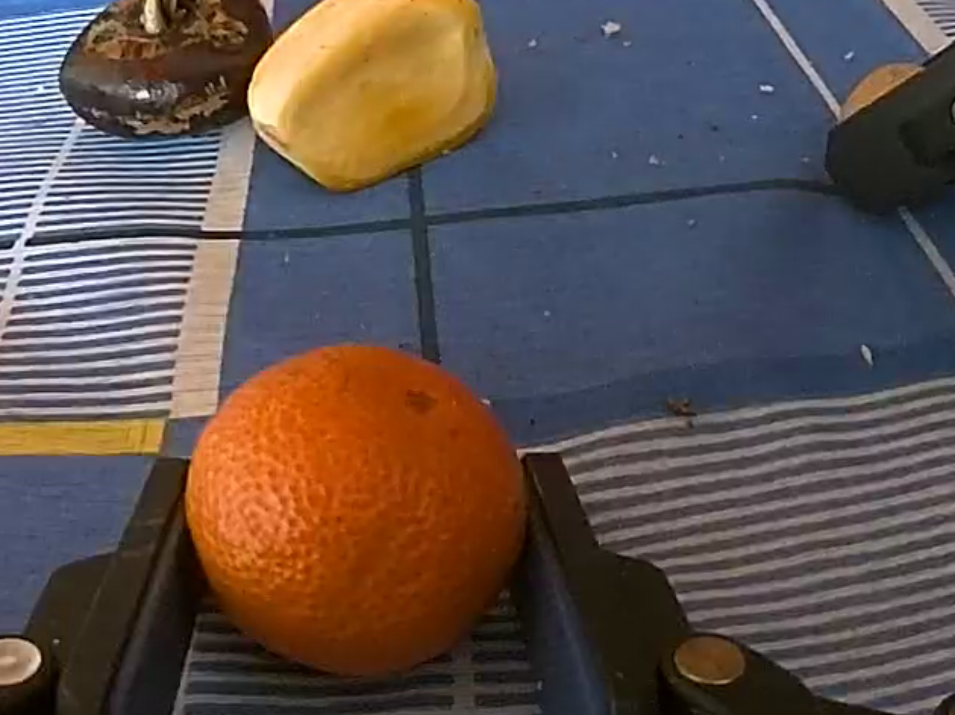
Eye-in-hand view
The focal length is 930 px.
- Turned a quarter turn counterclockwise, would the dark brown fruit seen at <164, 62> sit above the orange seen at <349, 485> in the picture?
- no
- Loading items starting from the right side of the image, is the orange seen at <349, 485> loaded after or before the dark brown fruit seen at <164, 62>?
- before
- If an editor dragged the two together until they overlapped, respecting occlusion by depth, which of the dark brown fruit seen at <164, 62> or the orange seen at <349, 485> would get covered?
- the dark brown fruit
